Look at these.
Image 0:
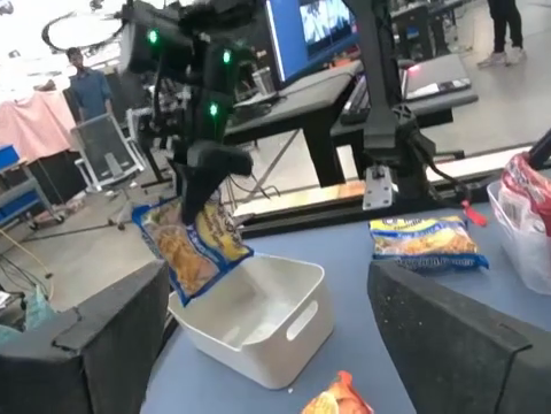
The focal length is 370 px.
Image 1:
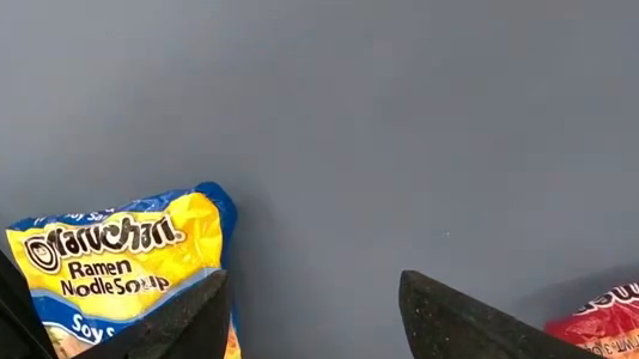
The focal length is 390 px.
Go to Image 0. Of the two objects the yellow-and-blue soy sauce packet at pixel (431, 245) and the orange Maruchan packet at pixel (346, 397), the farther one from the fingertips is the yellow-and-blue soy sauce packet.
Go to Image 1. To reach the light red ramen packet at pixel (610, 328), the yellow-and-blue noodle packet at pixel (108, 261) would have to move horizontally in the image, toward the right.
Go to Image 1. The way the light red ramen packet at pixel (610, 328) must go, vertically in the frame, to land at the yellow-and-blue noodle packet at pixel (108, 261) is up.
